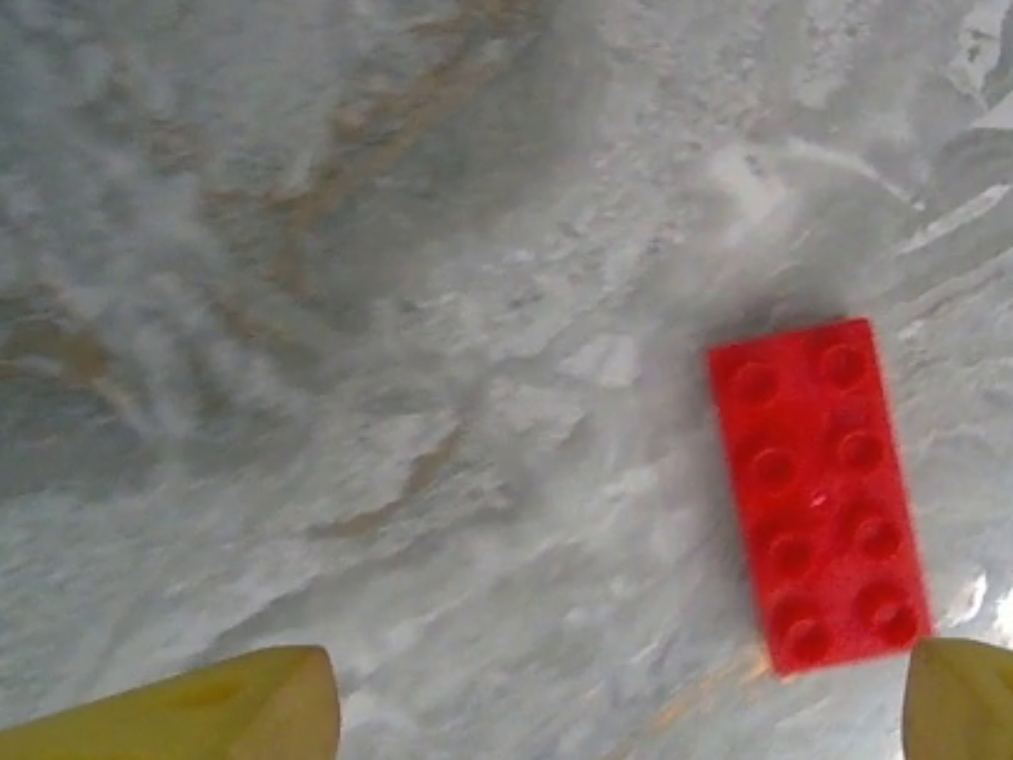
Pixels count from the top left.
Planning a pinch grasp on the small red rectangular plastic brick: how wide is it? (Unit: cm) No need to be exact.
3
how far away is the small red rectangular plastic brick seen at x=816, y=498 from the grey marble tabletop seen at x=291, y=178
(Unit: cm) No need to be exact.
13
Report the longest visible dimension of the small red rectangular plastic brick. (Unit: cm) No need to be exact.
6
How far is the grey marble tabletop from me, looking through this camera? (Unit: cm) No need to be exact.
21
